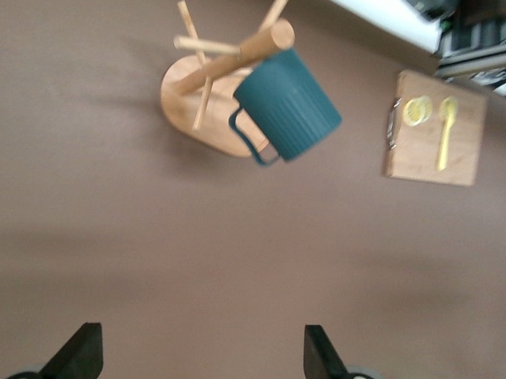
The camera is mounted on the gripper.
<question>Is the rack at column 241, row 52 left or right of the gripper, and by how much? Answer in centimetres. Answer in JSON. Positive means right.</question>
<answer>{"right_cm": 2.5}</answer>
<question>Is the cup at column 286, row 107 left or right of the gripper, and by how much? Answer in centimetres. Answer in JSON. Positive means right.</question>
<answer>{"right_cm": 6.9}</answer>
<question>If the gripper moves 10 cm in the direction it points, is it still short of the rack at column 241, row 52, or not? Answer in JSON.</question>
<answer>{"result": true}</answer>
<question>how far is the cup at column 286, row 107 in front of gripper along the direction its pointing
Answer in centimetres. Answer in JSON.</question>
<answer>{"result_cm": 18.4}</answer>
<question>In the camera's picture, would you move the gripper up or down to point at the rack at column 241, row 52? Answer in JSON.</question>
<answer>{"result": "up"}</answer>
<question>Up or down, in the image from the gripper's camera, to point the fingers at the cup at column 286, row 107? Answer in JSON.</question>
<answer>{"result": "up"}</answer>
